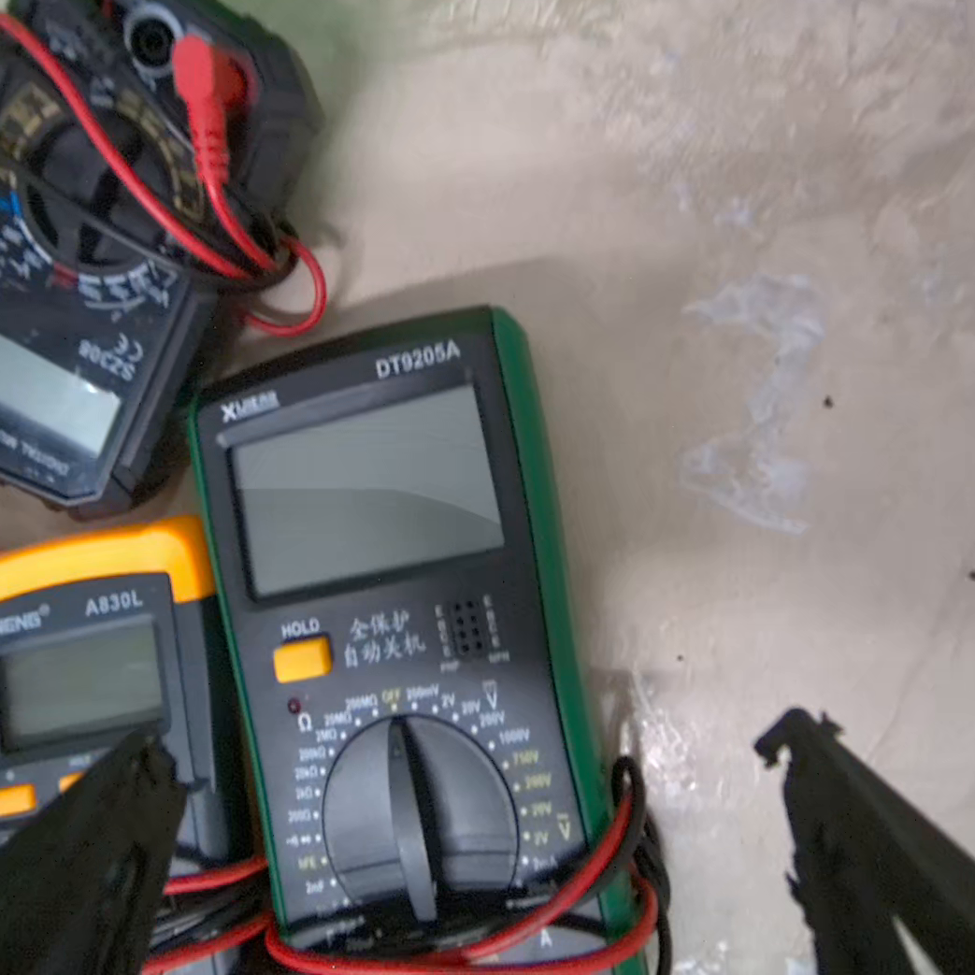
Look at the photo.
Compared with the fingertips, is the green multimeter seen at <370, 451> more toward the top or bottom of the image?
The green multimeter seen at <370, 451> is nearer the top of the image than the fingertips.

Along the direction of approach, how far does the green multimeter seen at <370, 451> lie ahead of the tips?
I'd say 6.4 cm.

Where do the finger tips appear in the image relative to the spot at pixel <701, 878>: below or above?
In the image, the finger tips are above the spot at pixel <701, 878>.

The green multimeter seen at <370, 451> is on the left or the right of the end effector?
Going by the photo, left.

